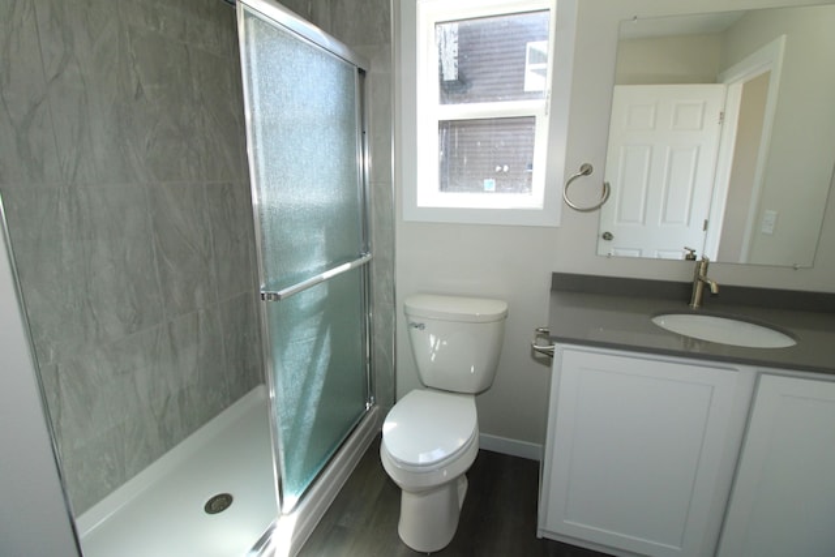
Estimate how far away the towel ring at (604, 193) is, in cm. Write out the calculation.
Opposite edges: (574, 211), (605, 181)
Real size ~ 17.9 cm
Size in the image = sqrt((605 - 574)**2 + (211 - 181)**2) = 43 px
Focal length ~ 420 px
Distance from the camera = focal length * real size / size in the image = 420 * 17.9 / 43 = 174.8 cm
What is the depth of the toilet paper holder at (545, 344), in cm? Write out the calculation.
Opposite edges: (545, 327), (545, 357)
Real size ~ 11.2 cm
Size in the image = 357 - 327 = 30 px
Distance from the camera = focal length * real size / size in the image = 420 * 11.2 / 30 = 156.8 cm
